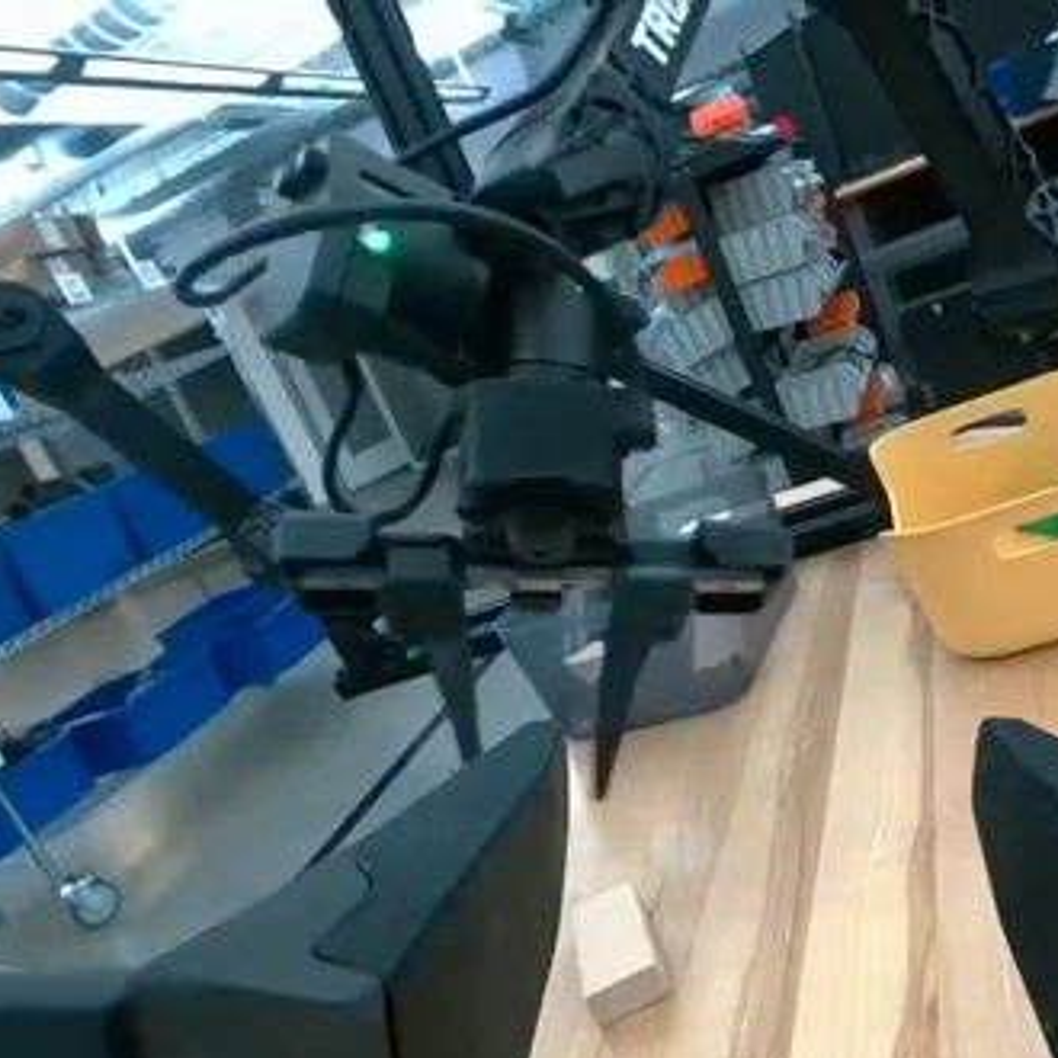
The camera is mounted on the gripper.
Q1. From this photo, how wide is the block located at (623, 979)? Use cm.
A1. 2.9 cm.

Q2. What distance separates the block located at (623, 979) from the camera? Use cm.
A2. 36.9 cm.

